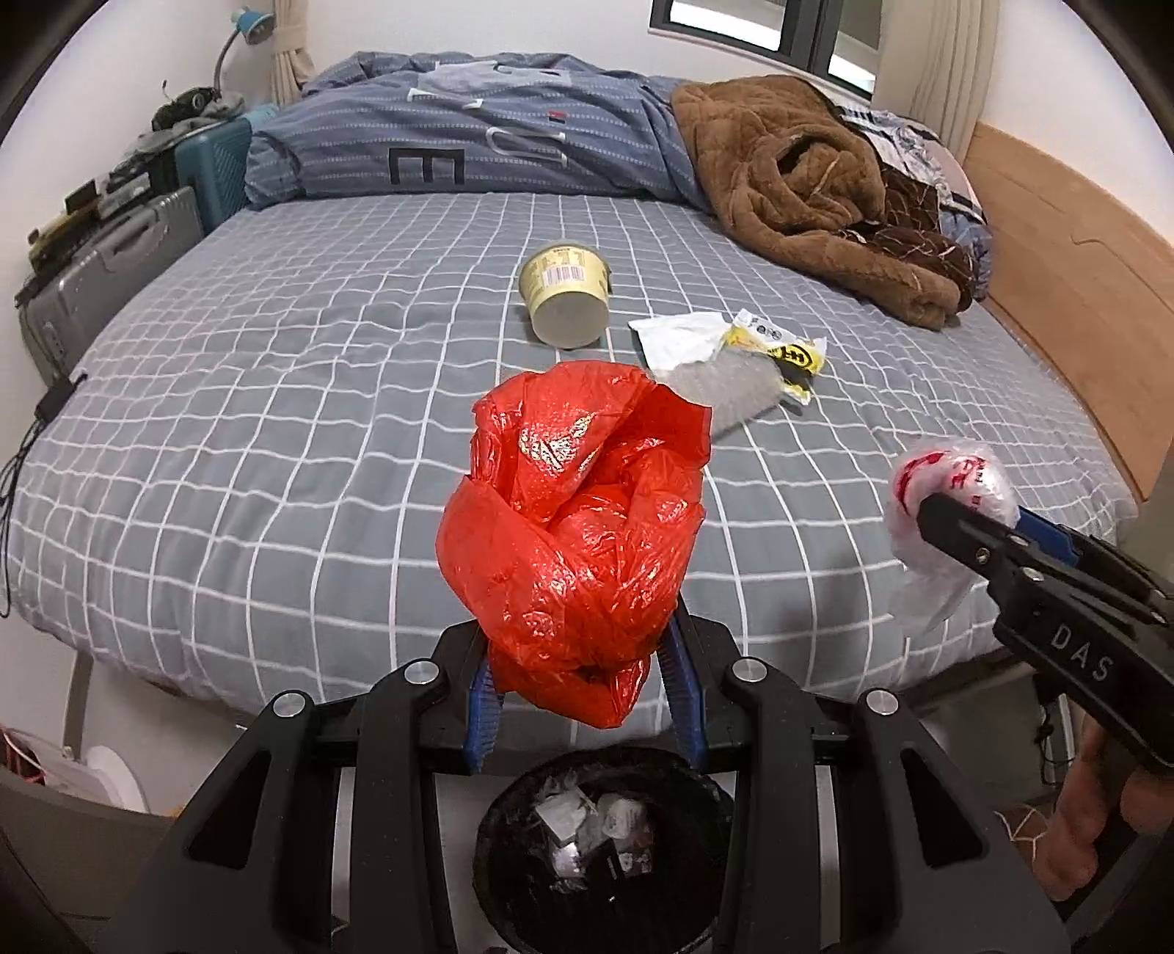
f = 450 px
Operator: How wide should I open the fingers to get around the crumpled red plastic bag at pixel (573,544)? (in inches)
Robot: 2.0
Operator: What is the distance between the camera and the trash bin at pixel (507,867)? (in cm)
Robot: 35.5
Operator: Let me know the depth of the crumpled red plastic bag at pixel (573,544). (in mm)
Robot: 85
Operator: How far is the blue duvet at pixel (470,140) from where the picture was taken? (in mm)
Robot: 660
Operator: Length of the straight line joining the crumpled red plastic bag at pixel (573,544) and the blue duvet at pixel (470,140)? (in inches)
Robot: 35.5
